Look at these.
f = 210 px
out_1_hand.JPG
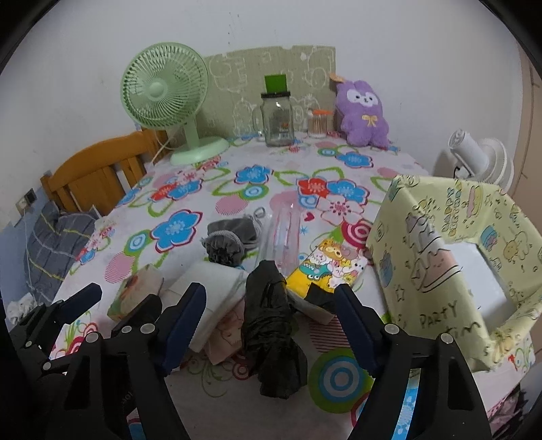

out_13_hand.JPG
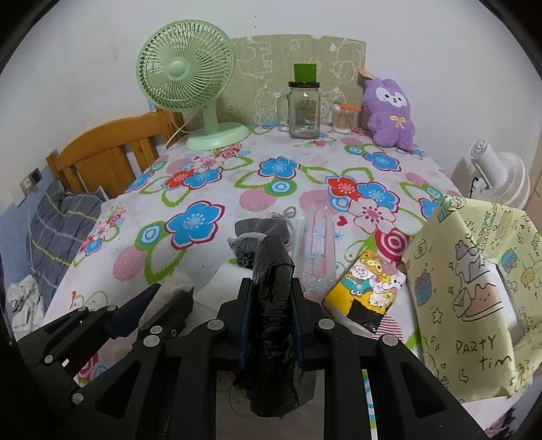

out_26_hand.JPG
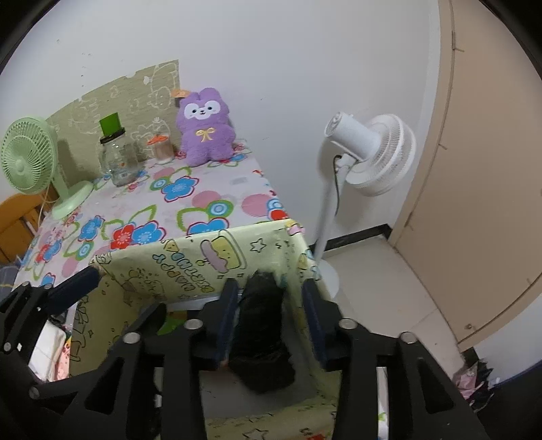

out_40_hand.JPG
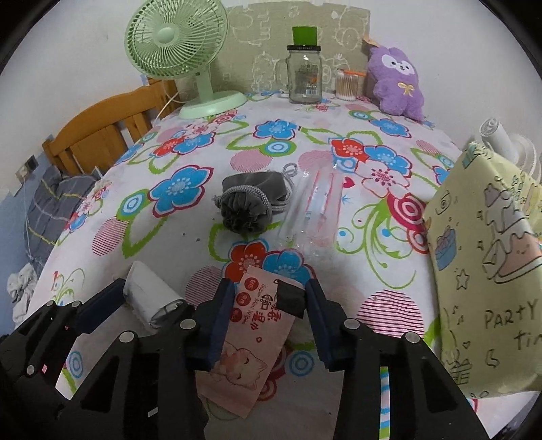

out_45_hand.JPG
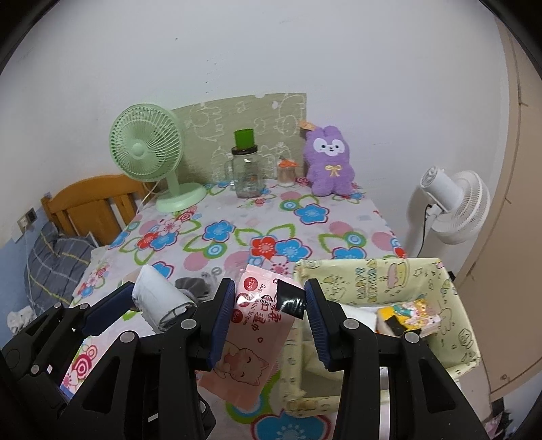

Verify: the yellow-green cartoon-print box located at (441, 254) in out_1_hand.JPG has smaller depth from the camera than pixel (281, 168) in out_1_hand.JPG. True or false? true
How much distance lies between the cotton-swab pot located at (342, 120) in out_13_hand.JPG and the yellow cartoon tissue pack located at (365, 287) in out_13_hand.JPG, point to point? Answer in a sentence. From the cotton-swab pot located at (342, 120) in out_13_hand.JPG to the yellow cartoon tissue pack located at (365, 287) in out_13_hand.JPG it is 467 millimetres.
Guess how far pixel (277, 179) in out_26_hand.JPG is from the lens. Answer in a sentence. The estimated depth of pixel (277, 179) in out_26_hand.JPG from the camera is 743 millimetres.
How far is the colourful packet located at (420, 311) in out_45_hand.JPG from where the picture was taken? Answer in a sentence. The distance from the camera to the colourful packet located at (420, 311) in out_45_hand.JPG is 189 millimetres.
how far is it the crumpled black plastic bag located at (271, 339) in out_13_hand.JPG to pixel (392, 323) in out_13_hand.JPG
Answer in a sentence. As the crow flies, the crumpled black plastic bag located at (271, 339) in out_13_hand.JPG to pixel (392, 323) in out_13_hand.JPG is 131 millimetres.
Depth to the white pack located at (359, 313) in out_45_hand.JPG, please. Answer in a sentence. Seen from the camera, the white pack located at (359, 313) in out_45_hand.JPG lies at a depth of 213 millimetres.
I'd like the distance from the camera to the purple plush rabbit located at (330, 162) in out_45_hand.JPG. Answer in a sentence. Looking through the camera, the purple plush rabbit located at (330, 162) in out_45_hand.JPG is about 521 millimetres away.
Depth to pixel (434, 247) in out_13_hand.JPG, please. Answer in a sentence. The range from the camera to pixel (434, 247) in out_13_hand.JPG is 134 millimetres.
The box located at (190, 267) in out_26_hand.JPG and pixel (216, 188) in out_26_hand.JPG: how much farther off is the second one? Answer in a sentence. How much farther pixel (216, 188) in out_26_hand.JPG is than the box located at (190, 267) in out_26_hand.JPG from the camera: 215 millimetres.
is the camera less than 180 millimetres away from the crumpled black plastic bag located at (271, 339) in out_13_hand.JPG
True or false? true
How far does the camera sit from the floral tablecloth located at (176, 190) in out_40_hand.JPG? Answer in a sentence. The distance between the lens and the floral tablecloth located at (176, 190) in out_40_hand.JPG is 225 millimetres.
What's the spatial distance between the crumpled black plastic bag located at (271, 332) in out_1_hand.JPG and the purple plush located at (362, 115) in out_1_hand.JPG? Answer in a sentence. The distance of the crumpled black plastic bag located at (271, 332) in out_1_hand.JPG from the purple plush located at (362, 115) in out_1_hand.JPG is about 524 millimetres.
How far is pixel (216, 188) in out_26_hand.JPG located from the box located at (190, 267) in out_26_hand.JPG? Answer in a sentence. The vector from pixel (216, 188) in out_26_hand.JPG to the box located at (190, 267) in out_26_hand.JPG has a length of 246 millimetres.
